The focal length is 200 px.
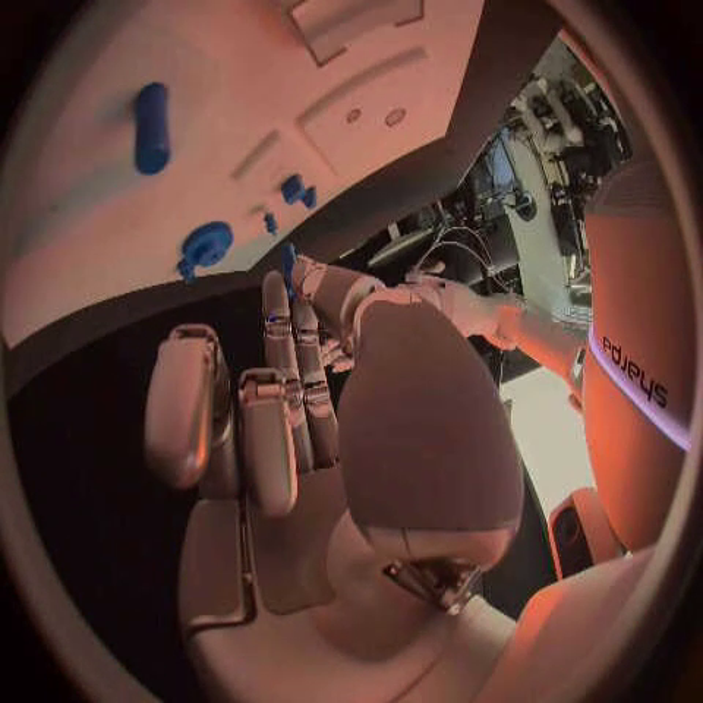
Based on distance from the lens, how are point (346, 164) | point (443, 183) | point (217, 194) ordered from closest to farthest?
point (217, 194)
point (346, 164)
point (443, 183)

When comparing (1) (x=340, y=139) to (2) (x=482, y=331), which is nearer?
(1) (x=340, y=139)

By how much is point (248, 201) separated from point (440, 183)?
46.3 centimetres

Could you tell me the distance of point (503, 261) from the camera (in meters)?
1.148

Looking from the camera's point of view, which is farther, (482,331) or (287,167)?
(482,331)

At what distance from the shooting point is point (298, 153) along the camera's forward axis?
0.473ft

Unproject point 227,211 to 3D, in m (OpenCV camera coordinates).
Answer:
(-0.126, -0.117, 0.167)

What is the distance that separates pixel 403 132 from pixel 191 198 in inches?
9.02

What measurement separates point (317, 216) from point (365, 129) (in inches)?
6.57

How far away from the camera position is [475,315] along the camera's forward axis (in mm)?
402

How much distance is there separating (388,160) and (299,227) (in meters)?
0.170

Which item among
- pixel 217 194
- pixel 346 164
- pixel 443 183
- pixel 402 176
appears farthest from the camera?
pixel 443 183

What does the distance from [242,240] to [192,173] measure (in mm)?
146

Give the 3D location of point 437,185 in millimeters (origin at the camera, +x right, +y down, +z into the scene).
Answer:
(229, -335, 405)

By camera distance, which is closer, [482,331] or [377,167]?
[377,167]

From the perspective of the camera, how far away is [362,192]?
296mm

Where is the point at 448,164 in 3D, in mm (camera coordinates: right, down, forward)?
(210, -306, 307)

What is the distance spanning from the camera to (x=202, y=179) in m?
0.111

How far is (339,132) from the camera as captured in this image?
139 mm

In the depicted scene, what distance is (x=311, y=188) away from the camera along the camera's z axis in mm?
204

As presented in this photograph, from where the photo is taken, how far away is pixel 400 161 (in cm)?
24.1

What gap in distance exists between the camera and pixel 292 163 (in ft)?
0.502

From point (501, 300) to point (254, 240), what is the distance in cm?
56.1
